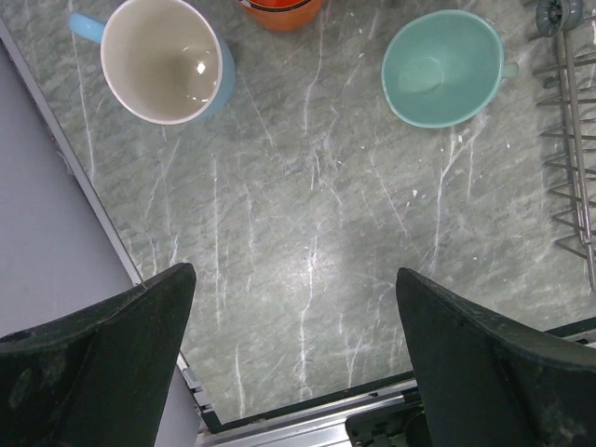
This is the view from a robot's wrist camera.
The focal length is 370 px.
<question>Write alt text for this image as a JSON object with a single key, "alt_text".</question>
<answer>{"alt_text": "View past two dark gripper fingers of mugs on a grey, marble-patterned surface, with a metal wire rack at the right edge."}</answer>
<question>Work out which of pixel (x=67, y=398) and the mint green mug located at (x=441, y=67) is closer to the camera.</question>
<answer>pixel (x=67, y=398)</answer>
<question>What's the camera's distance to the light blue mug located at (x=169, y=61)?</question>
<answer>339 millimetres</answer>
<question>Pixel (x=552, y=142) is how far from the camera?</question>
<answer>356 millimetres</answer>
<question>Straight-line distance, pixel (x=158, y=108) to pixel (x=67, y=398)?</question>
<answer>253 millimetres</answer>
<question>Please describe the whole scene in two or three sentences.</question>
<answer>A grey, marble-patterned surface holds a light blue mug with a pale inside, a mint green mug, and an orange-red item that is cut off at the top edge. Part of a wire rack with a small wheel shows on the right, and a plain grey panel runs along the left. Two dark gripper fingers reach in from the bottom with nothing between them.</answer>
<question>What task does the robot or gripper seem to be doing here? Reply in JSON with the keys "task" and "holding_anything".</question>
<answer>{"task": "possibly loading or unloading mugs in a dishwasher", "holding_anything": false}</answer>
